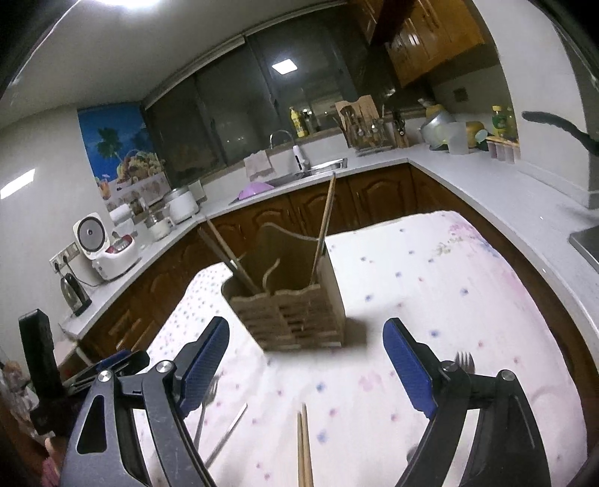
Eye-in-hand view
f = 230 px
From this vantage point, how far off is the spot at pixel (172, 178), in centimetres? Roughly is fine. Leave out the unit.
209
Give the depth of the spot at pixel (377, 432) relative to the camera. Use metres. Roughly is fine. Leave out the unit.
0.19
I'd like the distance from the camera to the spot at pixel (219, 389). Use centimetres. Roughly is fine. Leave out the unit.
31
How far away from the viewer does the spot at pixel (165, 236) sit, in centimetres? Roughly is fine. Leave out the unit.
144
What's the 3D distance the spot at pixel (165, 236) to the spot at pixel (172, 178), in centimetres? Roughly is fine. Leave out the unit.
105
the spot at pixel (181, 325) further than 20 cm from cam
Yes
